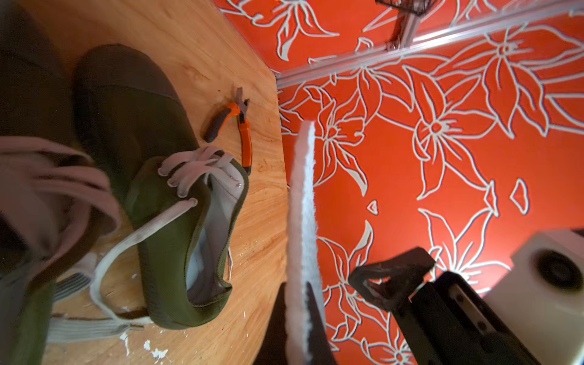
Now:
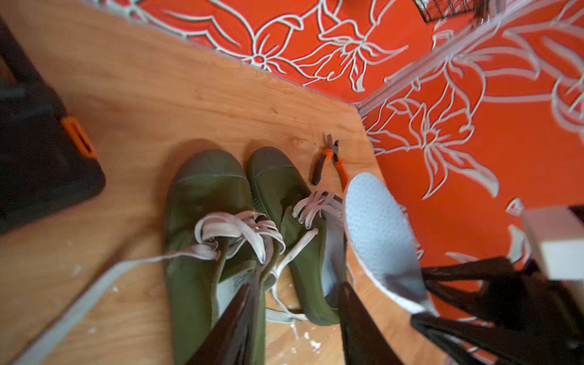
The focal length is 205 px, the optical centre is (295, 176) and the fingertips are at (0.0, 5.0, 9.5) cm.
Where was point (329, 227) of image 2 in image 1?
[216, 199]
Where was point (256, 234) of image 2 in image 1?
[29, 193]
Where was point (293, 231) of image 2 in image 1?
[153, 198]
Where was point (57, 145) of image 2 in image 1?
out of view
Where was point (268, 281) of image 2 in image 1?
[70, 282]
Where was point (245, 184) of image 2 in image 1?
[55, 86]
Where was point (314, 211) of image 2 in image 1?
[197, 173]
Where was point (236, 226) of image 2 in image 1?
out of view
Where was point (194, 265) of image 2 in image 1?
out of view
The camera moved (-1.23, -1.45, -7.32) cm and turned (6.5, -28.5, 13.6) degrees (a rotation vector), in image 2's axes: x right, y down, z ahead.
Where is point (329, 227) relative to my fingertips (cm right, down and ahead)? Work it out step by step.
Match in image 1: (216, 199)
Lens distortion: small
With the camera's turn undone = (216, 199) rotated by (-6.5, 28.5, -13.6) degrees = (330, 227)
Shift in x = 330 - 329 = 1 px, too small to triangulate
Depth ≈ 31.6 cm
Right of the camera ≈ 5.3 cm
Down from the camera ≈ 7.3 cm
From the fingertips = (right, down, depth) - fingertips = (5.3, 7.3, 31.6) - (0.0, 5.0, 9.5) = (5.3, 2.3, 22.1) cm
Would the fingertips close on that exact spot? no
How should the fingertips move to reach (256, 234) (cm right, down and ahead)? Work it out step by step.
Match in image 1: (29, 193)
Lens distortion: small
With the camera's turn undone = (29, 193) rotated by (-6.5, 28.5, -13.6) degrees = (210, 241)
Shift in x = 210 - 256 = -46 px
Pixels from centre = 210 - 295 = -85 px
Depth = (focal length × move right - pixels from centre × move ahead) / shift = (205 × (-1.23) - (-85) × (-7.32)) / (-46) = (-252.15 - 622.2) / (-46) = -874.35 / (-46) = 19.0 cm
Right of the camera ≈ -3.6 cm
Down from the camera ≈ 5.1 cm
From the fingertips = (right, down, depth) - fingertips = (-3.6, 5.1, 19.0) - (0.0, 5.0, 9.5) = (-3.6, 0.1, 9.5) cm
Would the fingertips close on that exact spot? no
